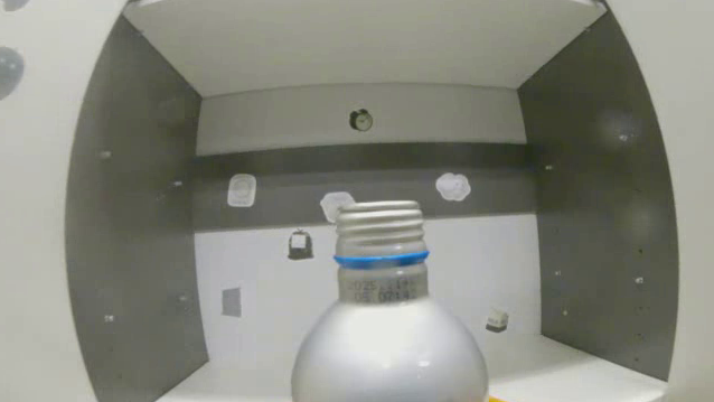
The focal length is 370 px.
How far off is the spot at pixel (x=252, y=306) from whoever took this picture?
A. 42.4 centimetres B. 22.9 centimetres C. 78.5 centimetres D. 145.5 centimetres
A. 42.4 centimetres
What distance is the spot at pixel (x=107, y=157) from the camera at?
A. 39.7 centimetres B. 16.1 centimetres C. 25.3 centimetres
C. 25.3 centimetres
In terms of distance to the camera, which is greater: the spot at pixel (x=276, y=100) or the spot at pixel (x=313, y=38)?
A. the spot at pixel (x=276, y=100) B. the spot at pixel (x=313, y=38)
A. the spot at pixel (x=276, y=100)
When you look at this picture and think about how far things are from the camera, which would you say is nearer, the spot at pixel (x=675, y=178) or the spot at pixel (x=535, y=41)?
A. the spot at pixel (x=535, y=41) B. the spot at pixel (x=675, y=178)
B. the spot at pixel (x=675, y=178)
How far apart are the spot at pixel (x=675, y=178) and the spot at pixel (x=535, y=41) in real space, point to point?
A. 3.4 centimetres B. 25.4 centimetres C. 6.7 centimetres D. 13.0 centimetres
B. 25.4 centimetres
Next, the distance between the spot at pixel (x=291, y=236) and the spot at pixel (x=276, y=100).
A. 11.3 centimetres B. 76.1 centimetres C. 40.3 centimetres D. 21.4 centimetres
D. 21.4 centimetres
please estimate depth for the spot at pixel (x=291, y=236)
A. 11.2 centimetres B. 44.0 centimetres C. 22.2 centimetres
B. 44.0 centimetres
